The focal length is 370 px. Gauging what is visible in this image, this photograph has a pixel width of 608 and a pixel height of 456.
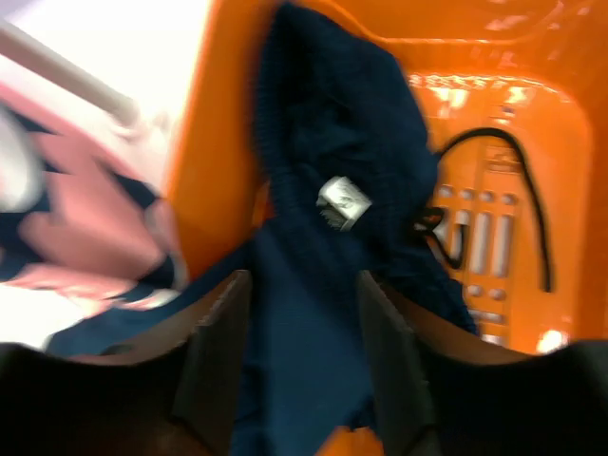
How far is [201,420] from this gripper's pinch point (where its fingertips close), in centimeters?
7.6

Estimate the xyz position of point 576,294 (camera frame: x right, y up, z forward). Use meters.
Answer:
(0.197, -0.046, 0.270)

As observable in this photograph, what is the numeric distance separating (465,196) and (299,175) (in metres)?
0.148

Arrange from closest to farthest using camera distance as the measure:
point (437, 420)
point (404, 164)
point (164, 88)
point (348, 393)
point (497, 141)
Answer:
point (437, 420) → point (348, 393) → point (404, 164) → point (497, 141) → point (164, 88)

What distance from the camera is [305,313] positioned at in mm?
215

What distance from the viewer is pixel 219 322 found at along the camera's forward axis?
0.315 ft

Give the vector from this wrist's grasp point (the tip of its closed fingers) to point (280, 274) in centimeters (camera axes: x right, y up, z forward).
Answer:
(-1.4, -0.6, 7.4)

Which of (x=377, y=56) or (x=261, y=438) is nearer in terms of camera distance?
(x=261, y=438)

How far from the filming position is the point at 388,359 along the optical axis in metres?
0.093

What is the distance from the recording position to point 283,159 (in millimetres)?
258

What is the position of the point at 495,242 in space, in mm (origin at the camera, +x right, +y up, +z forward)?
(151, -9, 299)

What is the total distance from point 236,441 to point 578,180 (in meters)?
0.307

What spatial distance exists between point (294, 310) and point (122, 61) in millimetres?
412

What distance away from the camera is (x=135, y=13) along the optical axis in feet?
1.514

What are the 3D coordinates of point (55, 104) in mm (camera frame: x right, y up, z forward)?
(-322, 163, 469)

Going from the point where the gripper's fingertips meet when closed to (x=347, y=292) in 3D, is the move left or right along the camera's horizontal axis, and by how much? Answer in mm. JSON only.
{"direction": "right", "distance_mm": 25}

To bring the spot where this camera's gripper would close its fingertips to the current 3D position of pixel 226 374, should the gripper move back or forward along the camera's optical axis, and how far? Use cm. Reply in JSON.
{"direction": "back", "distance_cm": 4.6}

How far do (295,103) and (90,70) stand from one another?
345mm

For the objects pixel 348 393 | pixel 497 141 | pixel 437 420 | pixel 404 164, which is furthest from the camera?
pixel 497 141

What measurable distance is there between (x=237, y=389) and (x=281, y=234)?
0.410 feet

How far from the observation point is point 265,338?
0.213 meters

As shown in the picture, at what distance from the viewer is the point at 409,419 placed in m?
0.075

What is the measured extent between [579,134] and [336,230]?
21.7cm

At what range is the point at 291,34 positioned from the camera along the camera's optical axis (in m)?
0.261

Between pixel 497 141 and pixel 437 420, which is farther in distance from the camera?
pixel 497 141

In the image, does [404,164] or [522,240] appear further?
[522,240]

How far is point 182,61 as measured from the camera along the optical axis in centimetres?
42.9
